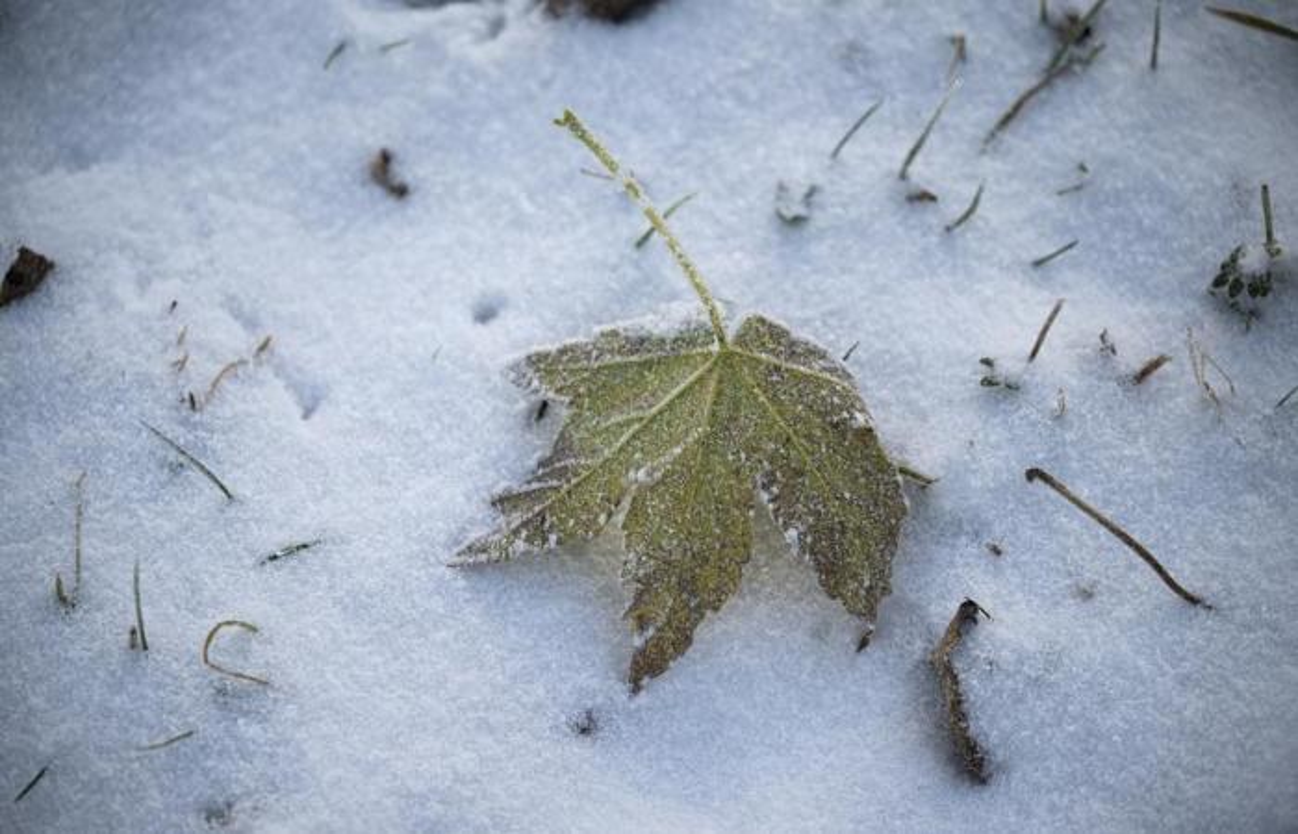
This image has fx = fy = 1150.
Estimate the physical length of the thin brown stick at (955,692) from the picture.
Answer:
~0.040m
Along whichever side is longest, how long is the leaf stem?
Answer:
~0.067m
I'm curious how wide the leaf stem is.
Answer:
~0.003m
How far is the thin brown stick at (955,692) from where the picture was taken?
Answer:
~0.265m
